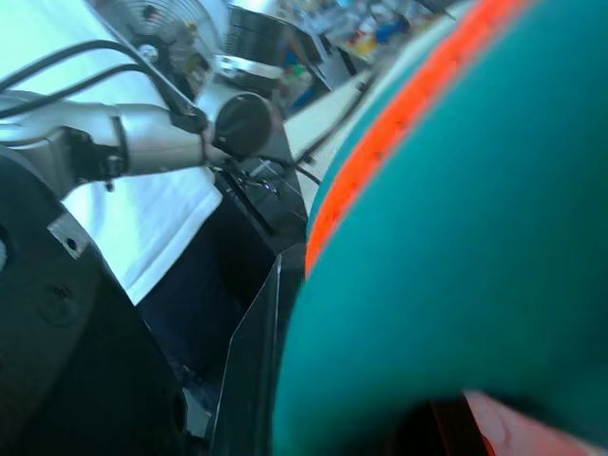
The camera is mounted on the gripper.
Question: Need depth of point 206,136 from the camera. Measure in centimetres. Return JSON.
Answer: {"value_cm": 34.0}

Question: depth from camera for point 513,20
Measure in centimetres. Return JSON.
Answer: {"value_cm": 5.0}

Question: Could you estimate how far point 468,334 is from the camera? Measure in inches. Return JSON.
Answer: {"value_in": 2.1}

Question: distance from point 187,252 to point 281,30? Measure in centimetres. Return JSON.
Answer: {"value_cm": 41.3}

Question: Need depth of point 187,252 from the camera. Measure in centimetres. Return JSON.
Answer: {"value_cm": 63.2}

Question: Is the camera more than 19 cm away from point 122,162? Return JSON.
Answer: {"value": true}

